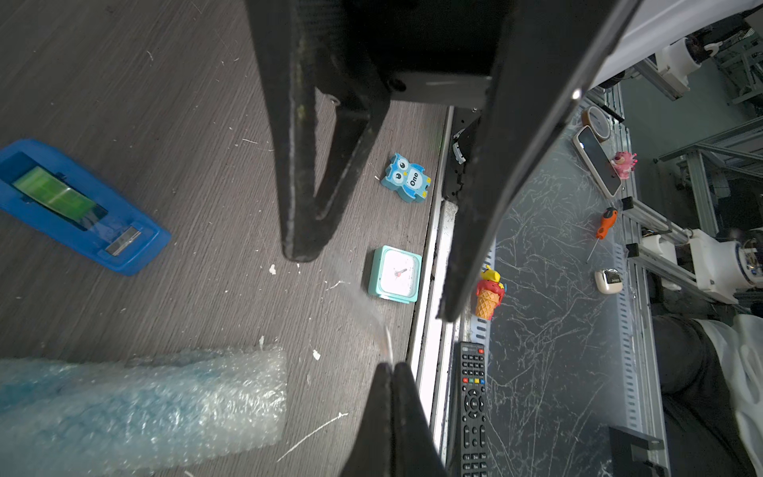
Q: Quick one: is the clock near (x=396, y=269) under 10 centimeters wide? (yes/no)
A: Yes.
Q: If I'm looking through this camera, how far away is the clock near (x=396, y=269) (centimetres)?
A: 34.8 centimeters.
